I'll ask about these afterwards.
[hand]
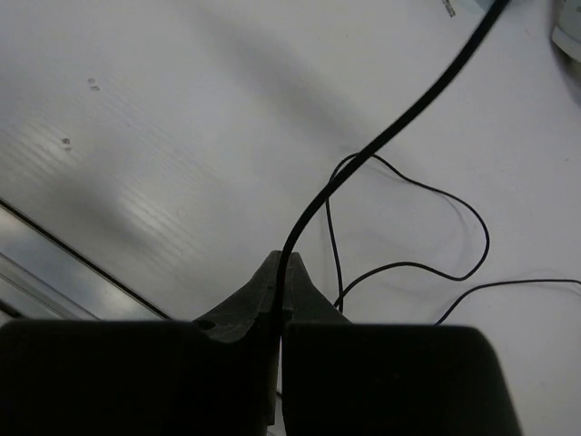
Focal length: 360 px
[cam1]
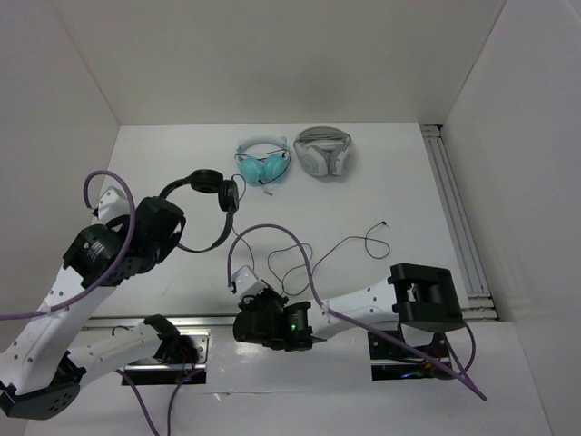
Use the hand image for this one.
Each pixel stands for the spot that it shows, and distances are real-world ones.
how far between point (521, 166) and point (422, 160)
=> About 4.7 inches apart.
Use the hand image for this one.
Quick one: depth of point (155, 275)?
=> I'd say 8.2 inches.
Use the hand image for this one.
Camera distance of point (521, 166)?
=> Somewhere near 13.4 inches.
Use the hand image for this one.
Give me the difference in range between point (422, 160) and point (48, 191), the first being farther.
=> Something like 4.0 inches.
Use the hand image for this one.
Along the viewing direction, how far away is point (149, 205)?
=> Somewhere near 8.5 inches.
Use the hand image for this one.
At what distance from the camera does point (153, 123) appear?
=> Roughly 8.9 inches from the viewpoint.
